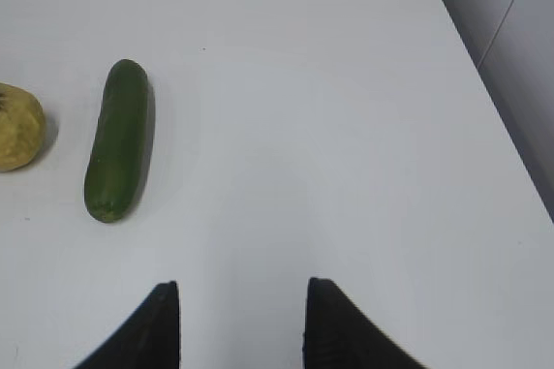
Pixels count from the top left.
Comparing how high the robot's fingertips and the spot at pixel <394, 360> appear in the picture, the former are higher.
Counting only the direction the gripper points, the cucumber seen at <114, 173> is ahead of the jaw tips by 10.3 in.
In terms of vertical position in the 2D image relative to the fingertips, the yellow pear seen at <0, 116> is further up.
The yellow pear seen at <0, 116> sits 13.6 in from the gripper's fingertips.
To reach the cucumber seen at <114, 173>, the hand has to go left.
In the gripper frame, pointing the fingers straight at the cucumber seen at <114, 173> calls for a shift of 3.8 in to the left and 2.1 in down.
